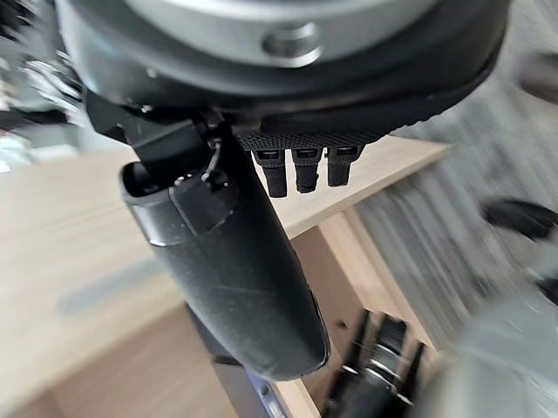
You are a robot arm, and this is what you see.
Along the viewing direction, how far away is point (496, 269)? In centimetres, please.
63.3
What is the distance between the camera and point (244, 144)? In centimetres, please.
7.6
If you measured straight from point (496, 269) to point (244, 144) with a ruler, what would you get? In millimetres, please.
786
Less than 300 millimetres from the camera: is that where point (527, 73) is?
No
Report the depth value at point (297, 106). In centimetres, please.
5.2
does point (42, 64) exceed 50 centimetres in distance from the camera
No
